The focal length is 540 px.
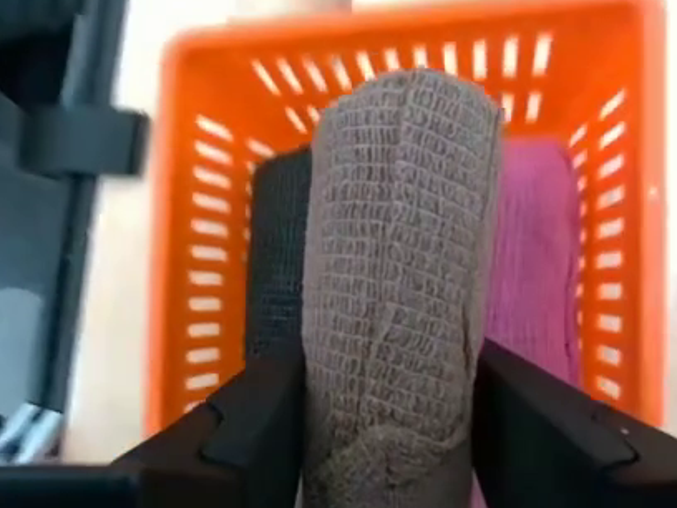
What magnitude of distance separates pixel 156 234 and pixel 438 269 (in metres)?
0.076

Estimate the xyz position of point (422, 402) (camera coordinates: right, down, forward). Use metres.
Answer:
(0.012, 0.022, 0.079)

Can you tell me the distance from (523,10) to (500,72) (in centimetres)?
2.0

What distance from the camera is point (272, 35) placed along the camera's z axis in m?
0.124

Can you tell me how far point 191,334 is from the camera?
137mm

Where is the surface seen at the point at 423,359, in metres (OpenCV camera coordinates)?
(0.013, 0.016, 0.079)

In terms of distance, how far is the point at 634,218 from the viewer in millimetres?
109

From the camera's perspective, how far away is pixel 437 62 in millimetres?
127

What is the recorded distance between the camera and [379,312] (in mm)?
80

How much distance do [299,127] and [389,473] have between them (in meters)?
0.108

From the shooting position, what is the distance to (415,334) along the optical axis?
80 millimetres

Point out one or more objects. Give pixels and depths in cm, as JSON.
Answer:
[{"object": "orange tray", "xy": [624, 211], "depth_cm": 11.4}, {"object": "brown roll", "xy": [395, 278], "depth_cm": 8.0}]

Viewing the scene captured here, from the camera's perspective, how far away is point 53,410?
0.204m

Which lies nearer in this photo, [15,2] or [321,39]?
[321,39]

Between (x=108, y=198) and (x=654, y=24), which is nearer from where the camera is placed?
(x=654, y=24)

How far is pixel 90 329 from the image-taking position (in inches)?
7.90

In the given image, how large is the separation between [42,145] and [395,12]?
0.150 m

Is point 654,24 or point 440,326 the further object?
point 654,24
